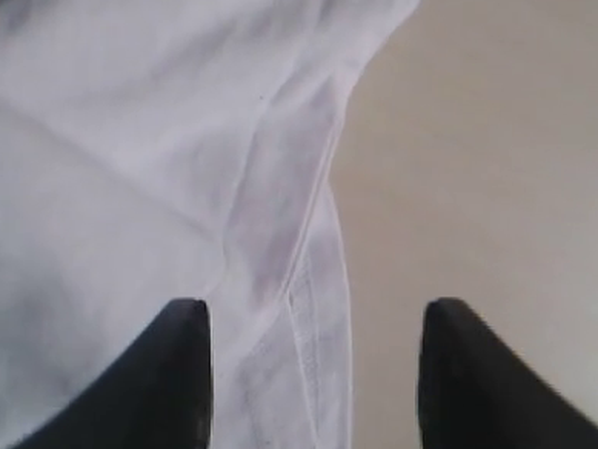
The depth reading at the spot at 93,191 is 8 inches.
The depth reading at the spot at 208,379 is 5 inches.
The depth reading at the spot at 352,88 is 10 inches.
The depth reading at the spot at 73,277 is 8 inches.
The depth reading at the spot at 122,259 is 8 inches.
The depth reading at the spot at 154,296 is 9 inches.
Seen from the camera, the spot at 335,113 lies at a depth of 10 inches.
